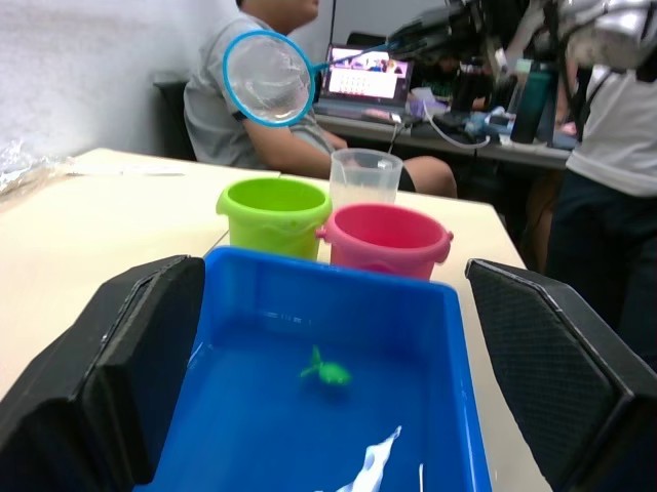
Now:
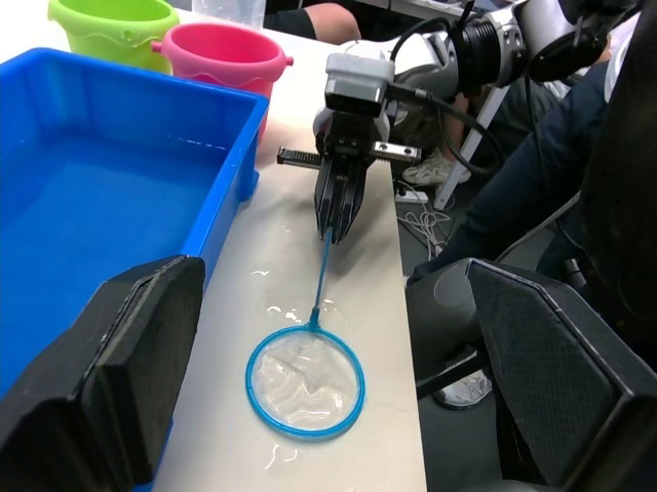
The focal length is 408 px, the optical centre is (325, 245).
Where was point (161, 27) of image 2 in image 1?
[321, 213]
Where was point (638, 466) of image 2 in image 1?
on the gripper
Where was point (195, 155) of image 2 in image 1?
[365, 347]
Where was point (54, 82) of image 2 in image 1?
[231, 279]
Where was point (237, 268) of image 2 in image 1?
out of view
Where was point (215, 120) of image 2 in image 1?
[392, 311]
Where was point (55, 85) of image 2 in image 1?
[231, 281]
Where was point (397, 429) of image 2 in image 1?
out of view
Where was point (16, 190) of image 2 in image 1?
[194, 402]
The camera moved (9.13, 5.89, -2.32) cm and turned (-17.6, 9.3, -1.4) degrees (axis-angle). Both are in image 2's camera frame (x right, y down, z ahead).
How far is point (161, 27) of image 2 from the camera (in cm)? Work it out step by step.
In image 1: (321, 213)
Lens distortion: small
Without the rotation = (321, 213) rotated by (17.6, -9.3, 1.4) degrees = (253, 77)
Parallax in x = 253 - 161 = 92 px
Pixels from centre = 253 - 325 = -72 px
Depth = (focal length * move right - pixels from centre * move ahead) / parallax = (408 * 9.13 - (-72) * (-2.32)) / 92 = (3725.04 - 167.04) / 92 = 3558 / 92 = 38.7 cm
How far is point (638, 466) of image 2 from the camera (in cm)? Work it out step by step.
In image 1: it moves with the camera, so can't triangulate
Depth by eye ~ 5.6 cm
